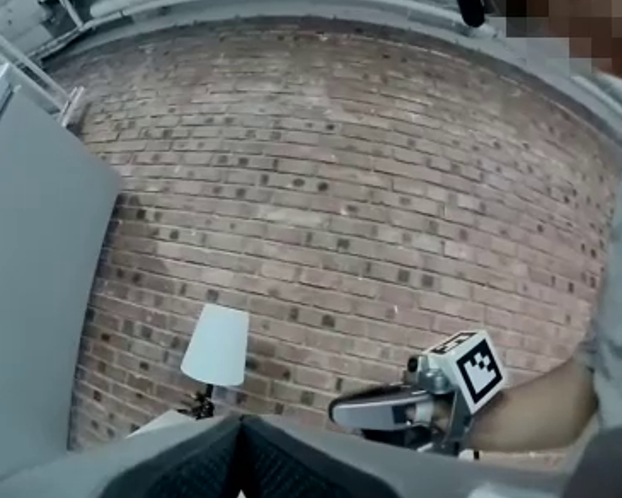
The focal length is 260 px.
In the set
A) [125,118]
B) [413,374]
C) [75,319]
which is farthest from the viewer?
[125,118]

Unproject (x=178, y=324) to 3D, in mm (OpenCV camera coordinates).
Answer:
(-420, 238, 721)

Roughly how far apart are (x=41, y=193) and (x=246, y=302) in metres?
0.665

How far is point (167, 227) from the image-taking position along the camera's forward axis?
2.647 feet

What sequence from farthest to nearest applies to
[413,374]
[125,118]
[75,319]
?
1. [125,118]
2. [75,319]
3. [413,374]

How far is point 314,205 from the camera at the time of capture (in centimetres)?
84.8

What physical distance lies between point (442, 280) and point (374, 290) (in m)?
0.228

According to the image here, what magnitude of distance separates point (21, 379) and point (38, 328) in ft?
0.536

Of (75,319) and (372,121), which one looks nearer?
(75,319)

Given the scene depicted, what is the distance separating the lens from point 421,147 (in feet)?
3.065

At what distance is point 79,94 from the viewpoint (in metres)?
0.888

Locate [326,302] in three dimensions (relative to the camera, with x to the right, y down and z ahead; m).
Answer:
(0.049, 0.158, 0.769)

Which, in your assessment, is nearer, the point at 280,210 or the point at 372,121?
the point at 280,210

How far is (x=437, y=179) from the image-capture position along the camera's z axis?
902 millimetres

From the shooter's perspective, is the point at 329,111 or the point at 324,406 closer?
the point at 324,406

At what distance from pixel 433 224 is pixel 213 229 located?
718 mm

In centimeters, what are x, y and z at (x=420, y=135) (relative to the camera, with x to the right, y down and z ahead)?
(40.9, -41.9, 94.9)

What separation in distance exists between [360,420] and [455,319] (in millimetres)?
683

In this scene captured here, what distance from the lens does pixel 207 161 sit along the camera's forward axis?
0.879 meters

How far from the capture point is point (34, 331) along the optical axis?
42.8cm

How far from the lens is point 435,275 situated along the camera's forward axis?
81.2 cm

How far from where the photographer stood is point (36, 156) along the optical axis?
16.05 inches

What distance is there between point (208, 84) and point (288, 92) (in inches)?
13.86
